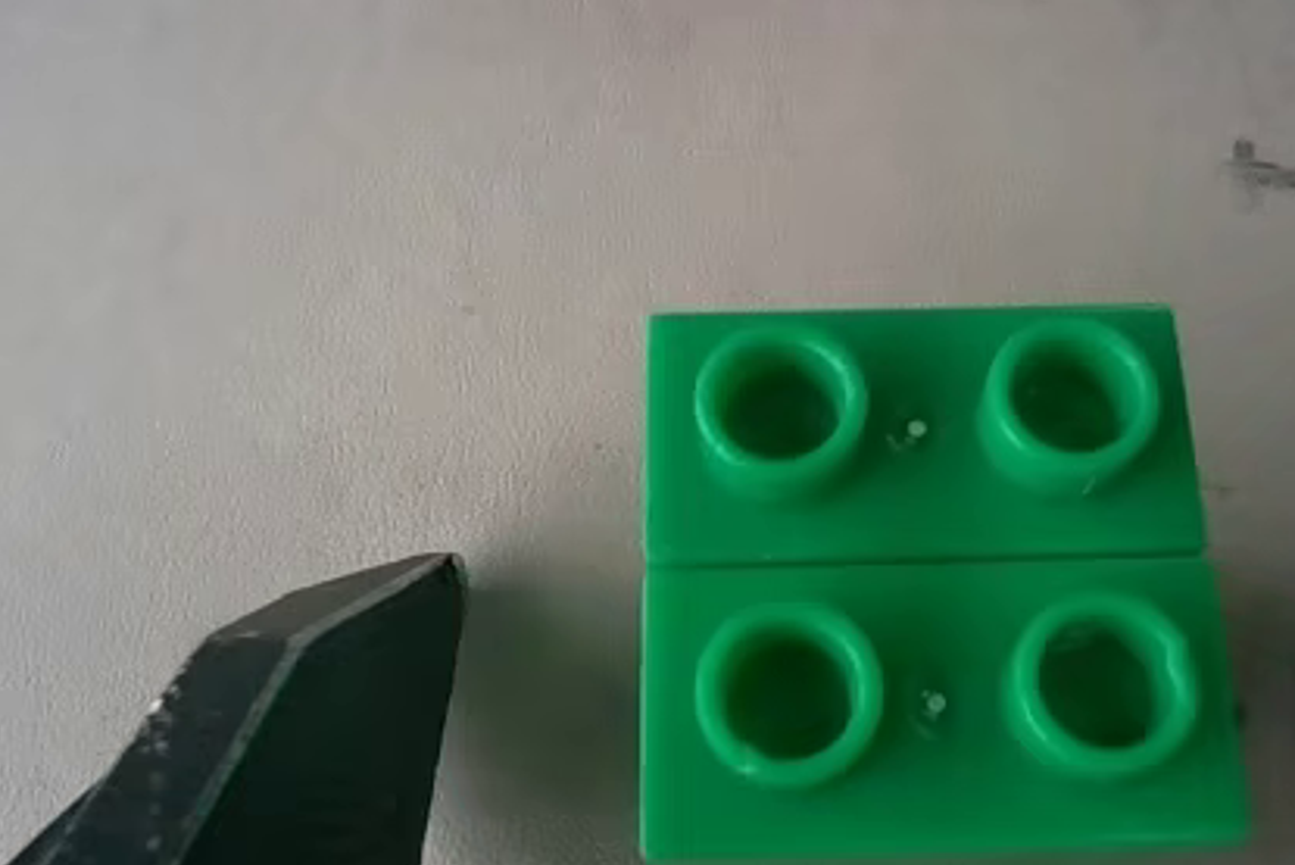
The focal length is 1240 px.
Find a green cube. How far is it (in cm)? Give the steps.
Position in the image: (937, 638)
Edges: (646, 591), (1211, 582)
Size in the image = √((1211 - 646)² + (591 - 582)²) = 565 px
True size ≈ 3.6 cm
Depth = focal length × true size / size in the image = 1240 × 3.6 / 565 = 7.9 cm
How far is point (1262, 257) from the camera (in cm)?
11.2
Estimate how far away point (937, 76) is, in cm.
12.0
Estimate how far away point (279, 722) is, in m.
0.07
